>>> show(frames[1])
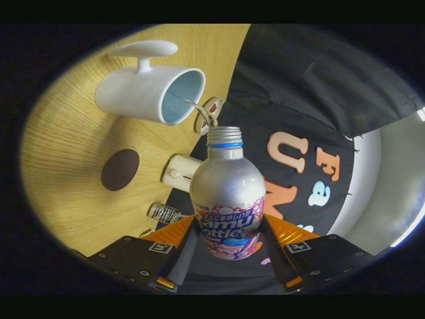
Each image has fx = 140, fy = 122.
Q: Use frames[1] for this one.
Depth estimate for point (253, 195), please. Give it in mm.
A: Roughly 102 millimeters
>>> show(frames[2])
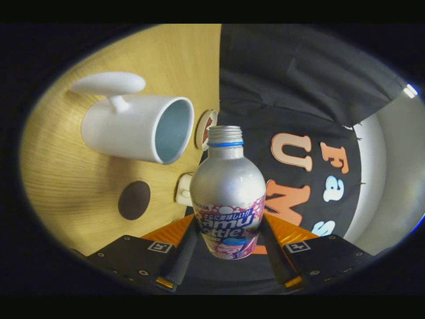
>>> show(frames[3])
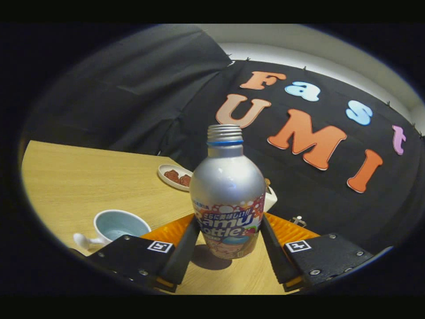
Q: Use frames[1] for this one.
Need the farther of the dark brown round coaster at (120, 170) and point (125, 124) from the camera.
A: The dark brown round coaster at (120, 170)
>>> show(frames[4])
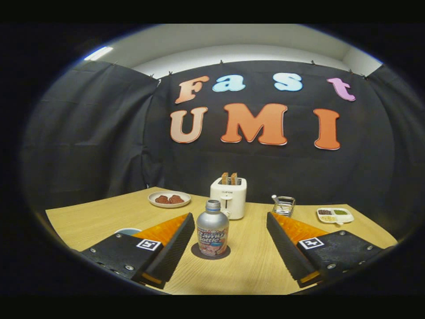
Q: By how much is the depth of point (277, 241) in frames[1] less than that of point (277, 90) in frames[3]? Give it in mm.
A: 727 millimeters
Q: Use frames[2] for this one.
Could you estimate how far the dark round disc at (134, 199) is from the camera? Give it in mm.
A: Roughly 227 millimeters
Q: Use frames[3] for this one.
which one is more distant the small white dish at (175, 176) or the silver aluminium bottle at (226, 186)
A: The small white dish
